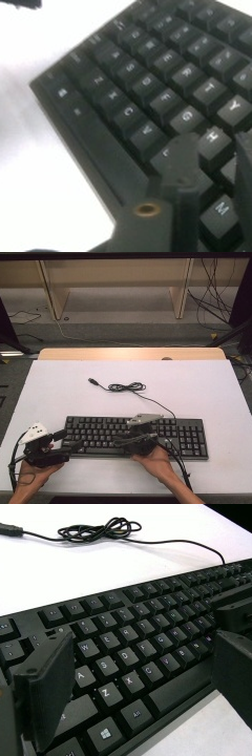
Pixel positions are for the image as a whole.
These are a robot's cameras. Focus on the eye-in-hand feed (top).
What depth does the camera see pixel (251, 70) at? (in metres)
Estimated at 0.148 metres.

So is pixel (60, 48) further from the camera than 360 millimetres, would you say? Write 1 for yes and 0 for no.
0

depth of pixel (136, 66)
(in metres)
It's 0.189 metres away.

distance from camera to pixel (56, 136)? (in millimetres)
Depth: 215 millimetres.

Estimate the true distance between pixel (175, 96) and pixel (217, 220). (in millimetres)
Looks like 69 millimetres.

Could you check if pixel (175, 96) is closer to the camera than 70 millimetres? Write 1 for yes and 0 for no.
0

